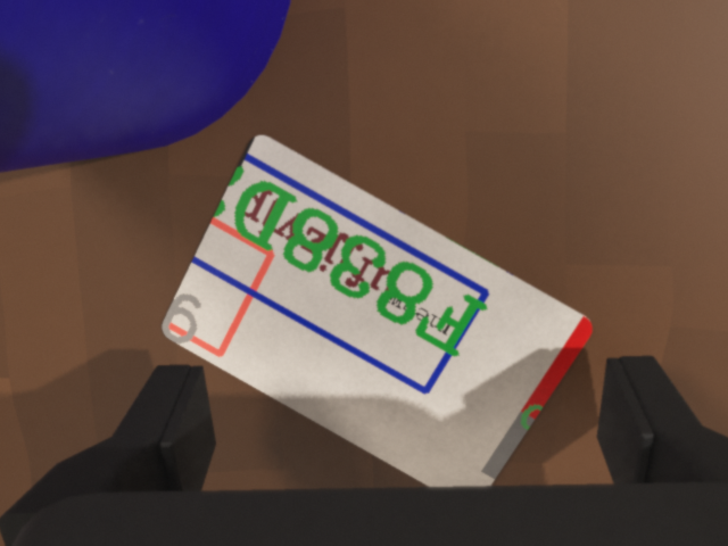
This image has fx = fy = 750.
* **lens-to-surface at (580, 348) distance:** 6.5 inches
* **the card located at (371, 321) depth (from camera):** 6.7 inches
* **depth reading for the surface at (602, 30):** 5.9 inches
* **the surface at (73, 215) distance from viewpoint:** 7.0 inches
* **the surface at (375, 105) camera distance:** 6.3 inches
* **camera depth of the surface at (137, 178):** 6.8 inches
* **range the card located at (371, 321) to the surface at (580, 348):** 1.8 inches
